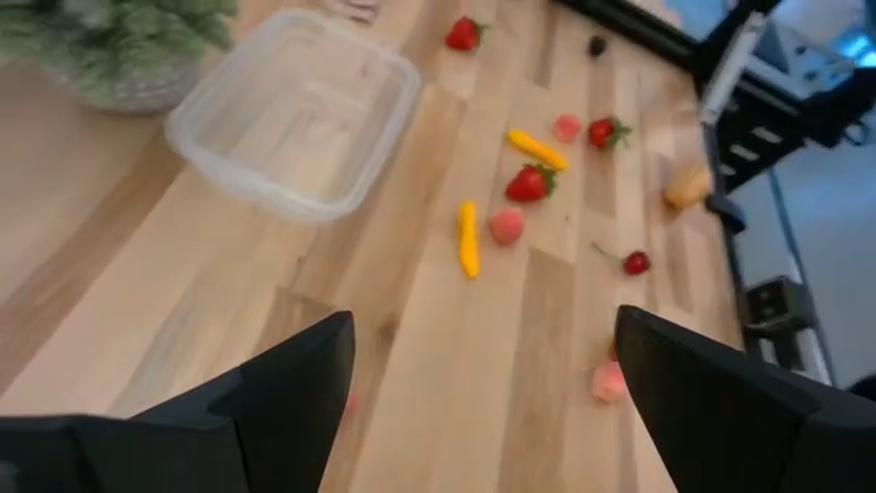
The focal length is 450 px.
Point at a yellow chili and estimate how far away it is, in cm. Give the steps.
Pixel: (522, 138)
Edge pixels: (508, 132), (567, 168)
Span in the image = √((567 - 508)² + (168 - 132)²) = 69 px
Real span ≈ 6.9 cm
Depth = focal length · real span / span in the image = 450 · 6.9 / 69 = 45.0 cm
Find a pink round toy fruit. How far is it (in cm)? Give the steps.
Pixel: (507, 223)
Edge pixels: (491, 234), (523, 218)
Span in the image = √((523 - 491)² + (234 - 218)²) = 36 px
Real span ≈ 2.9 cm
Depth = focal length · real span / span in the image = 450 · 2.9 / 36 = 36.2 cm
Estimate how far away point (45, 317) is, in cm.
23.4
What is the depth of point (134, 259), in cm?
26.3
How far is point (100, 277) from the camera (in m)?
0.252
